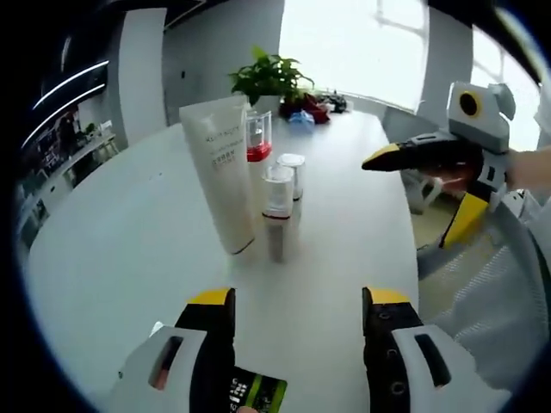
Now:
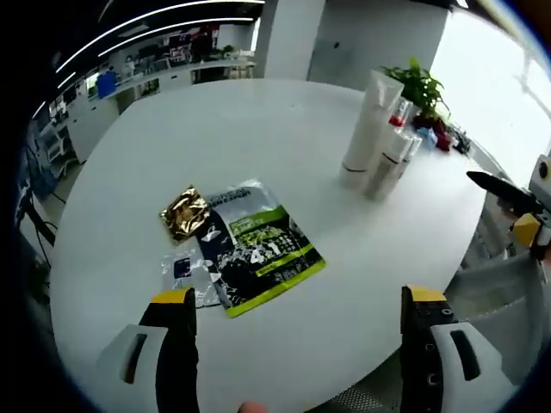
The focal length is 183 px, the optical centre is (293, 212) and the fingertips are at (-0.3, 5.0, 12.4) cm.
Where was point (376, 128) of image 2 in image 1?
[238, 191]
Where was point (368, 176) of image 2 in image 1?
[263, 245]
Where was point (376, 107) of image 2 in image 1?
[216, 163]
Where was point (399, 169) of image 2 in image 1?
[294, 216]
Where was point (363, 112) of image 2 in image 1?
[202, 177]
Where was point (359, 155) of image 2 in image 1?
[234, 234]
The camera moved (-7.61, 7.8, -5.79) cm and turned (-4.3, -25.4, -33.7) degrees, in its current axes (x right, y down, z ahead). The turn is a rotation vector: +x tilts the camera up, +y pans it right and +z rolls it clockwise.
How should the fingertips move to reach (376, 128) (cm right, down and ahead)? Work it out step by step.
Same point in image 1: (238, 191)
Lens distortion: too large to triangulate
Estimated depth ~ 20.7 cm
Right of the camera ~ 11.1 cm
Down from the camera ~ -11.1 cm
From the fingertips = (right, down, depth) - fingertips = (11.1, -11.1, 20.7) - (-0.3, 5.0, 12.4) = (11.4, -16.1, 8.3) cm
Between the fingers? no
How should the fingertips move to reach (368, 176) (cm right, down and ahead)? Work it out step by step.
Same point in image 1: (263, 245)
Lens distortion: small
With the camera's turn undone = (263, 245) rotated by (4.3, 25.4, 33.7) degrees = (331, 233)
Disparity in y = 233 - 176 = 57 px
Pixels from centre = 233 - 212 = 21 px
Depth = (focal length * move down - pixels from centre * move ahead) / disparity = (183 * 7.8 - 21 * (-5.79)) / 57 = (1427.4 - (-121.59)) / 57 = 1548.99 / 57 = 27.2 cm
Right of the camera ~ 12.1 cm
Down from the camera ~ -5.7 cm
From the fingertips = (right, down, depth) - fingertips = (12.1, -5.7, 27.2) - (-0.3, 5.0, 12.4) = (12.4, -10.7, 14.8) cm
Between the fingers? no
